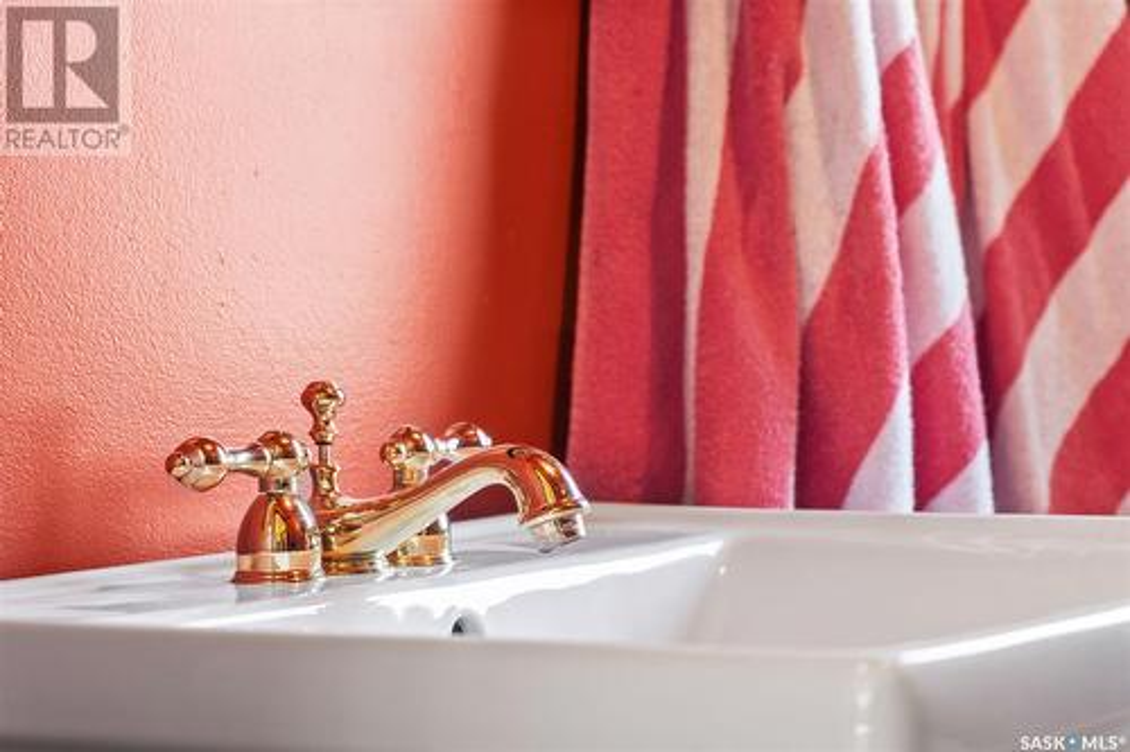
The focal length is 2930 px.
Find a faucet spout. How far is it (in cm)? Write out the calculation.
Position in the image: (446, 493)
Edge pixels: (322, 531), (575, 482)
Size in pixels = √((575 − 322)² + (531 − 482)²) = 258 px
Physical size ≈ 13.7 cm
Distance from the camera = focal length × physical size ÷ size in pixels = 2930 × 13.7 ÷ 258 = 155.6 cm
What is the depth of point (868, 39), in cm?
200.5
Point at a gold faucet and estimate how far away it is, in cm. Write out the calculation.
Position in the image: (383, 518)
Edge pixels: (179, 482), (581, 495)
Size in pixels = √((581 − 179)² + (495 − 482)²) = 402 px
Physical size ≈ 21.4 cm
Distance from the camera = focal length × physical size ÷ size in pixels = 2930 × 21.4 ÷ 402 = 156.0 cm
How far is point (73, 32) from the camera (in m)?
1.580
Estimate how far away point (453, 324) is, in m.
1.934
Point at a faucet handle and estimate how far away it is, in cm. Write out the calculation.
Position in the image: (247, 459)
Edge pixels: (166, 466), (308, 457)
Size in pixels = √((308 − 166)² + (466 − 457)²) = 142 px
Physical size ≈ 7.5 cm
Distance from the camera = focal length × physical size ÷ size in pixels = 2930 × 7.5 ÷ 142 = 154.8 cm
